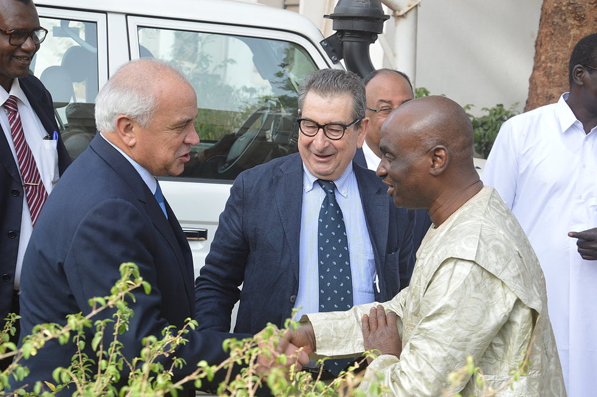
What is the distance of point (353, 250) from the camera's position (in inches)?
125

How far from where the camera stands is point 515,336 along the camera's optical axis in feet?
7.02

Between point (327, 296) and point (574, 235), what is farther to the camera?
point (574, 235)

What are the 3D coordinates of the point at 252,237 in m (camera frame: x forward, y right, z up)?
(3.16, -0.20, -0.17)

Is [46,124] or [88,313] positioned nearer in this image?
[88,313]

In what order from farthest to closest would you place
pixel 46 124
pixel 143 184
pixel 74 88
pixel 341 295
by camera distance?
pixel 74 88
pixel 46 124
pixel 341 295
pixel 143 184

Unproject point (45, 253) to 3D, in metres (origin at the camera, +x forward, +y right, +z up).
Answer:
(2.33, -0.80, -0.17)

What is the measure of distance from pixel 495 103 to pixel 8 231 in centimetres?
832

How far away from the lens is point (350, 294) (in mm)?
3076

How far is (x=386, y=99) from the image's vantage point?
4.30 meters

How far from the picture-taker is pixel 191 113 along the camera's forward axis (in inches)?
105

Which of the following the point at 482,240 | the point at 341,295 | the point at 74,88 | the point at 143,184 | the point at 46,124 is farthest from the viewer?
the point at 74,88

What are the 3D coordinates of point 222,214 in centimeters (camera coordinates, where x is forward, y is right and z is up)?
(325, -34, -7)

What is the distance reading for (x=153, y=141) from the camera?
2.60 metres

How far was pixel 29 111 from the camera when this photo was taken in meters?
3.66

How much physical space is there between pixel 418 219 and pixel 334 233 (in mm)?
813

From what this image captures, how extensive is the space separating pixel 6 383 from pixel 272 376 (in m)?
0.57

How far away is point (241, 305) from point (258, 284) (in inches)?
5.9

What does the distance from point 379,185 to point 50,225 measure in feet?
5.01

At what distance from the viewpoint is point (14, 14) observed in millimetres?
3479

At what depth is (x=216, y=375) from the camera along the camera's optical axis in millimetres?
2631

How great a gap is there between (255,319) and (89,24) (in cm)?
223

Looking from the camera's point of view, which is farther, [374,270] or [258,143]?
[258,143]
